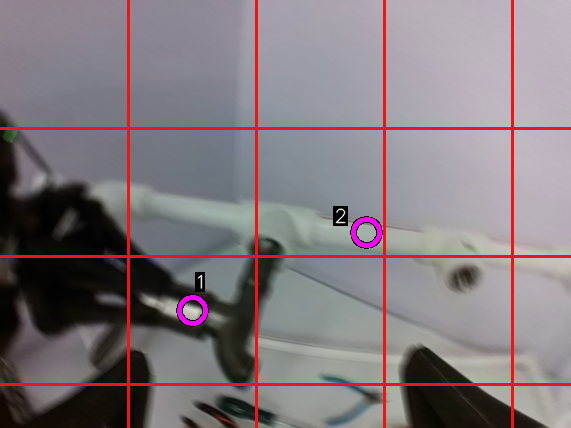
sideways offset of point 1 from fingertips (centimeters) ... left 4.6
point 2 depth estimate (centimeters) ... 23.6
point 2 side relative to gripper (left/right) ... right
